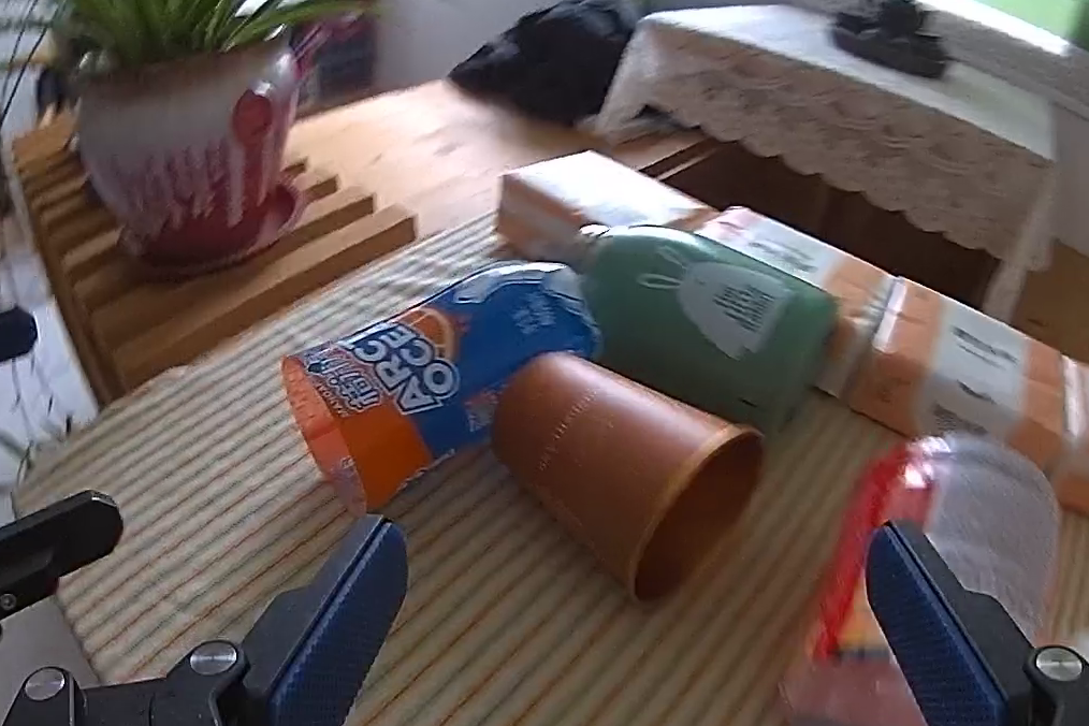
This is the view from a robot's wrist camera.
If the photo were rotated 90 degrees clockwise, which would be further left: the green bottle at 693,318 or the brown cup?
The brown cup.
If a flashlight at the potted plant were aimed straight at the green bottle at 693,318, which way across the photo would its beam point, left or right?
Right.
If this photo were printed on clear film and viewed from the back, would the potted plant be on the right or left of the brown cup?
Right.
